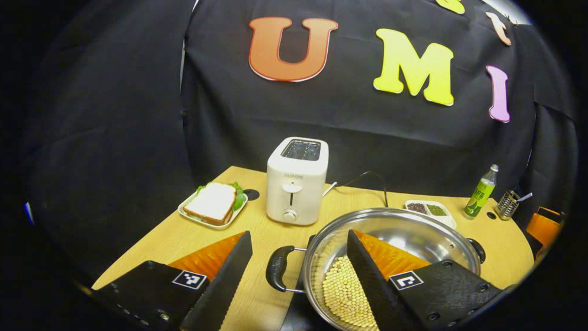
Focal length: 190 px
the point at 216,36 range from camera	50.3 cm
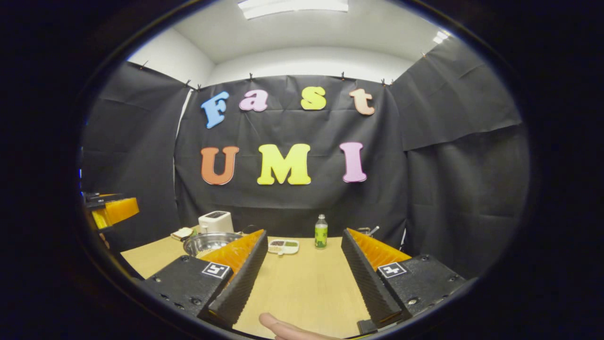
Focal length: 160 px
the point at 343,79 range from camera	110.4 cm
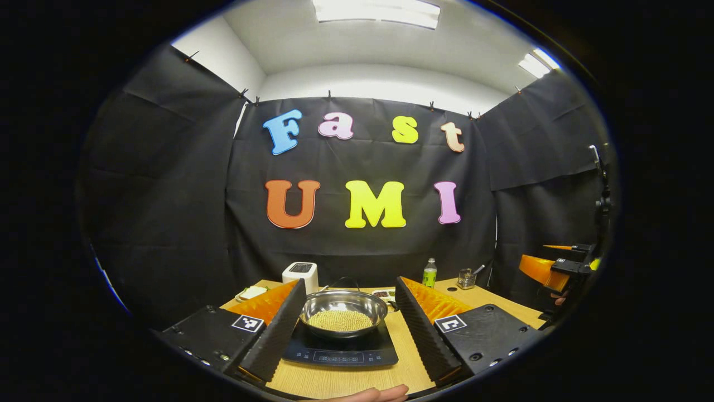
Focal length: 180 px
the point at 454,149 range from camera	103.7 cm
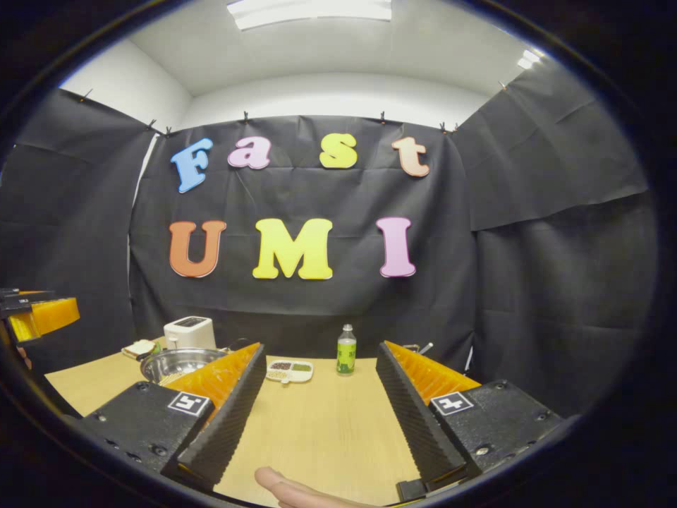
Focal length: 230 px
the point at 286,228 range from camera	104.2 cm
